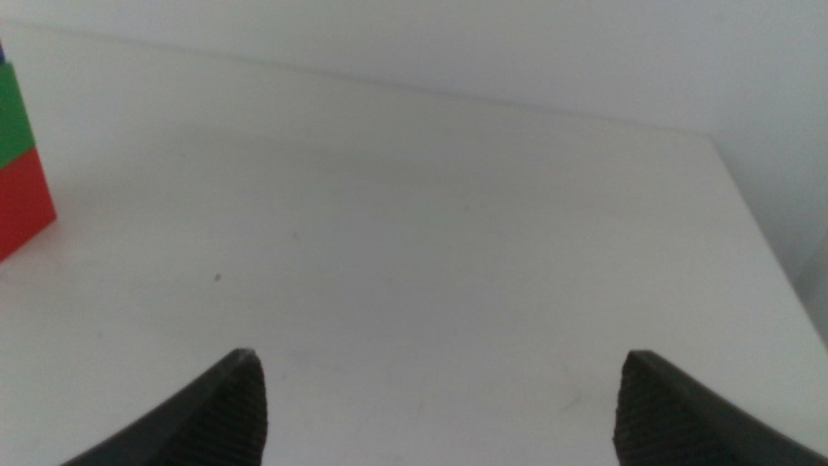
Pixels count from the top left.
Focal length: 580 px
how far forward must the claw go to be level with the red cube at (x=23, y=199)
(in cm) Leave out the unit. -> 24
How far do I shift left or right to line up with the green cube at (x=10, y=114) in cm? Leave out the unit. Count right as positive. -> -23
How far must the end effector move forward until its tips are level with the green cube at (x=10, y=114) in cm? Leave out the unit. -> 23
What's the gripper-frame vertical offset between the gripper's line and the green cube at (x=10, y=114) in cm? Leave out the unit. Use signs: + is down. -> -2
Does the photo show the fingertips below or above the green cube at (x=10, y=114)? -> below
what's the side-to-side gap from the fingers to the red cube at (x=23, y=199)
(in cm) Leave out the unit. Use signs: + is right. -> -24
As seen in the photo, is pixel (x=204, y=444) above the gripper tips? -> no
